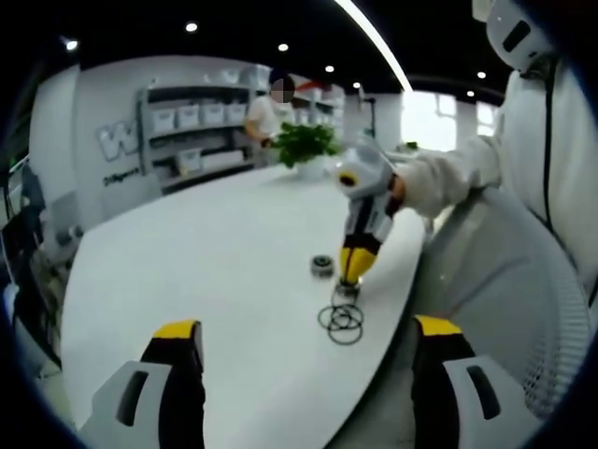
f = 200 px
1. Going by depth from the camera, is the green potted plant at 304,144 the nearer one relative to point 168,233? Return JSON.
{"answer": false}
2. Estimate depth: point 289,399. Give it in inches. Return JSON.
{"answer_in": 5.7}
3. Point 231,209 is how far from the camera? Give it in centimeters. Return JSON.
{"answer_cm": 64.5}
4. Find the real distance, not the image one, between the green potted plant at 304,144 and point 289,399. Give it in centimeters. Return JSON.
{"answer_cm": 94.0}
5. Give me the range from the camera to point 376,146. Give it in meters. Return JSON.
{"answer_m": 0.236}
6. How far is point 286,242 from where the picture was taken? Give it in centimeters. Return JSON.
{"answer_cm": 43.1}
